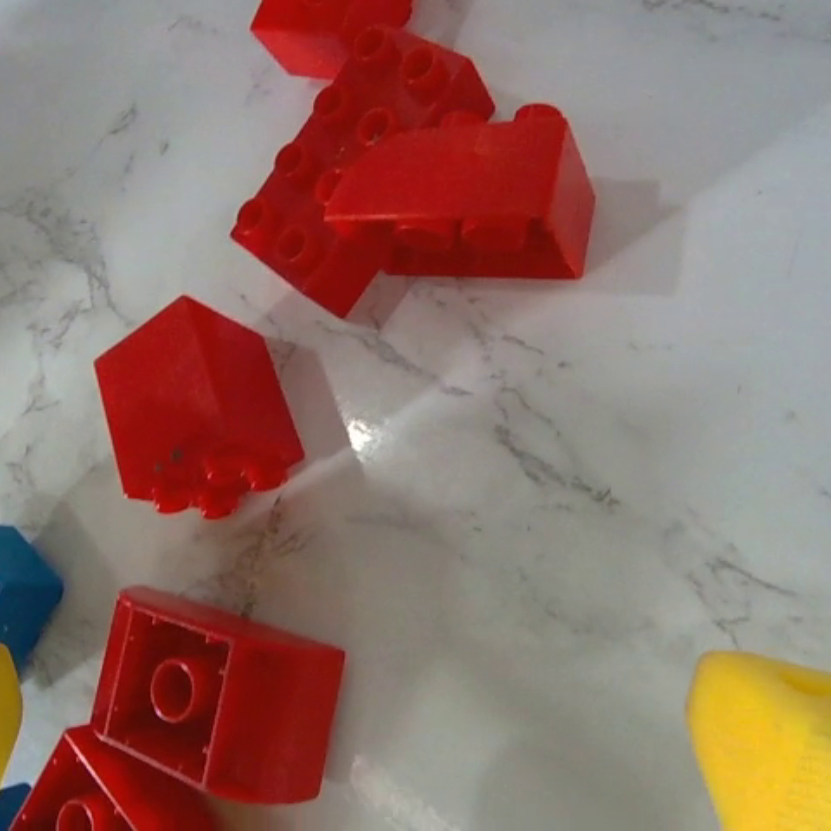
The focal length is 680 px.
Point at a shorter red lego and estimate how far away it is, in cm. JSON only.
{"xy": [478, 199], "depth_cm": 12.6}
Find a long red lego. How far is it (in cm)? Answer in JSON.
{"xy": [402, 82], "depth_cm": 15.5}
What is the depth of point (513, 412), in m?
0.147
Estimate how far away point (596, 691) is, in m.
0.128
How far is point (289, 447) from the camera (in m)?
0.166
